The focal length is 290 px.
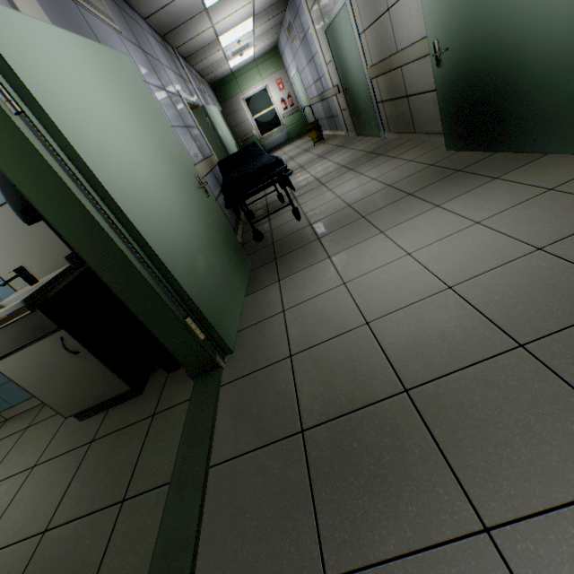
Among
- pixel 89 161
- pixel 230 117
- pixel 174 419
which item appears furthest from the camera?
pixel 230 117

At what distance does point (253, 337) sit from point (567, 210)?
2116 mm

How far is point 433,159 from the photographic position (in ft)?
11.0

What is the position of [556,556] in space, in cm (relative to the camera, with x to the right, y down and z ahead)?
(68, 68, 73)

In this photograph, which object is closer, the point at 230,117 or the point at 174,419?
the point at 174,419

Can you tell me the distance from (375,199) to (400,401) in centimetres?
247

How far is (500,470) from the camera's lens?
0.91 m

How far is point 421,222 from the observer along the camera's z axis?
2328 millimetres

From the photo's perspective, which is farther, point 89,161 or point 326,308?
point 326,308

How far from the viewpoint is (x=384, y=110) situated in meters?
4.91

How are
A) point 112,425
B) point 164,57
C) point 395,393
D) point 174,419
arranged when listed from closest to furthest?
1. point 395,393
2. point 174,419
3. point 112,425
4. point 164,57

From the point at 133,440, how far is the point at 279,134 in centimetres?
1326

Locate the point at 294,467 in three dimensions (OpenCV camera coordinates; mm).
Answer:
(32, 758, 1203)

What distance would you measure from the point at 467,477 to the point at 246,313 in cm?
180

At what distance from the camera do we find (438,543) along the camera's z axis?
0.84 m

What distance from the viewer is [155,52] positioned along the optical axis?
4.45 m

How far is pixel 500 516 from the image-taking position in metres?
0.83

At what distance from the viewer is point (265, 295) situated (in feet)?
8.28

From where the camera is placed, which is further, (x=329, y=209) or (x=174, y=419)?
(x=329, y=209)

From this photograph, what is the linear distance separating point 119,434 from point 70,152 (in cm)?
169

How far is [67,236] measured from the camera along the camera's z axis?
1428 mm

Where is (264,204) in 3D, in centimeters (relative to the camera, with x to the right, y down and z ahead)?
(-43, -157, 543)

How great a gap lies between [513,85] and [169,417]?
3490 millimetres
